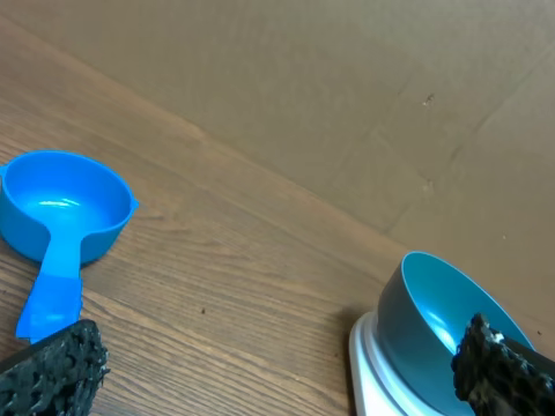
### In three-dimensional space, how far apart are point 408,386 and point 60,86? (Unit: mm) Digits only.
510

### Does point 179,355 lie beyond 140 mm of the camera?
yes

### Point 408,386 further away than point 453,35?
no

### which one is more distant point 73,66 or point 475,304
point 73,66

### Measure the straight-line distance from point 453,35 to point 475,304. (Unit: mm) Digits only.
375

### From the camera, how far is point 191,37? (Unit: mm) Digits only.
536

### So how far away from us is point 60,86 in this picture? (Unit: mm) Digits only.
468

